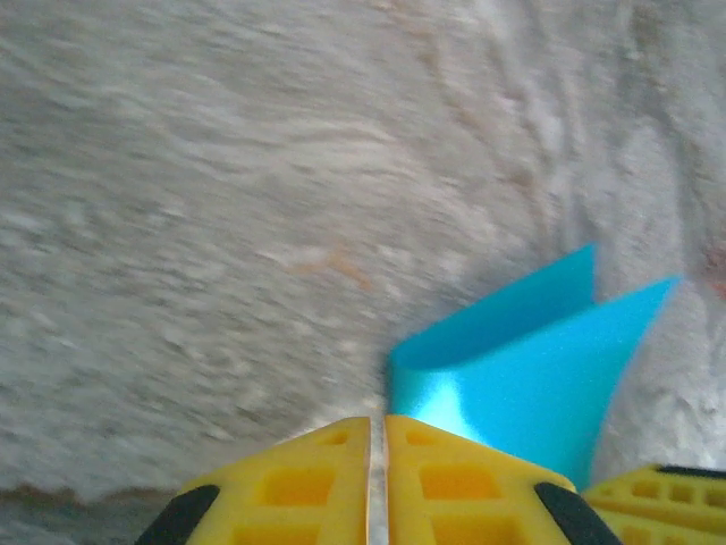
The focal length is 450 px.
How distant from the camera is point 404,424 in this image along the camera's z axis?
0.084m

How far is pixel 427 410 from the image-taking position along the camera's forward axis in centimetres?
11.2

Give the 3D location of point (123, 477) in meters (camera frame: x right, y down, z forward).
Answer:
(-0.043, 0.036, 0.077)

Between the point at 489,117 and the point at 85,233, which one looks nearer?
the point at 85,233

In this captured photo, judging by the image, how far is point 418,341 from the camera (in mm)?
111

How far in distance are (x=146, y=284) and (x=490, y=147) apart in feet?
0.285

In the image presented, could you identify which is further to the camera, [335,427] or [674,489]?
[674,489]

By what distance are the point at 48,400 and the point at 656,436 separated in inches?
10.36

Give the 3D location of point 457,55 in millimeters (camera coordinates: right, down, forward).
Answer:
(21, -50, 102)

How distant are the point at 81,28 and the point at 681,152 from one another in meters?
0.207

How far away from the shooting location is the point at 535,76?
0.393 feet

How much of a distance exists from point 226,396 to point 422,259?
5.4 cm

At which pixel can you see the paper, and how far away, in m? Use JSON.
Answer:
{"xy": [533, 376], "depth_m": 0.143}

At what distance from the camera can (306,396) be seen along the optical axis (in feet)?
0.315

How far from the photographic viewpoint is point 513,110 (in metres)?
0.117

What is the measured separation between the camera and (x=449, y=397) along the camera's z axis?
11.7 cm

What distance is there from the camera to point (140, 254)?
0.072m

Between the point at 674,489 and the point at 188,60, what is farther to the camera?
the point at 674,489
